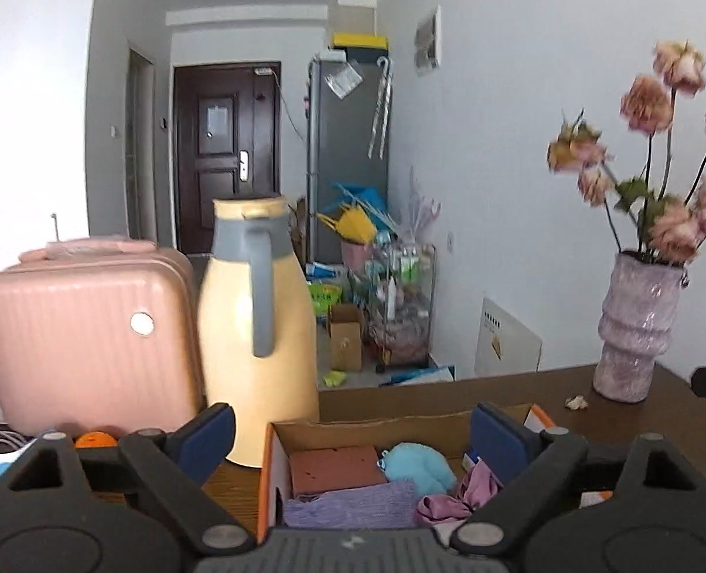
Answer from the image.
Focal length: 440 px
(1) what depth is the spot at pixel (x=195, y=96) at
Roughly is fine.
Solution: 4.2 m
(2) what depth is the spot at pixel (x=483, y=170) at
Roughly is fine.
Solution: 1.6 m
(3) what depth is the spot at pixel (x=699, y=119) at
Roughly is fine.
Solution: 0.6 m
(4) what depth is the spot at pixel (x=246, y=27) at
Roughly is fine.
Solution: 4.0 m
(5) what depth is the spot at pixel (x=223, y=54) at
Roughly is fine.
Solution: 4.1 m
